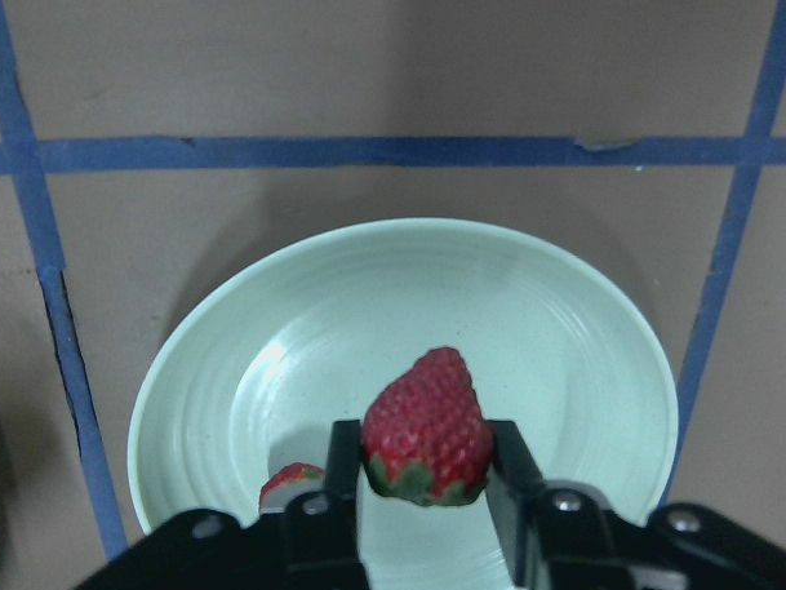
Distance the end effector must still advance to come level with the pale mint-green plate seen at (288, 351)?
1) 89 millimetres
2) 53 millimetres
2)
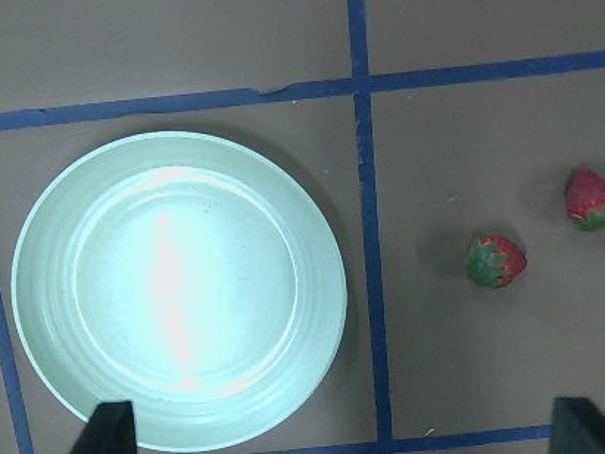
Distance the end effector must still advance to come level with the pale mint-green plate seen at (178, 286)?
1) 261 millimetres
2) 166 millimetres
1)
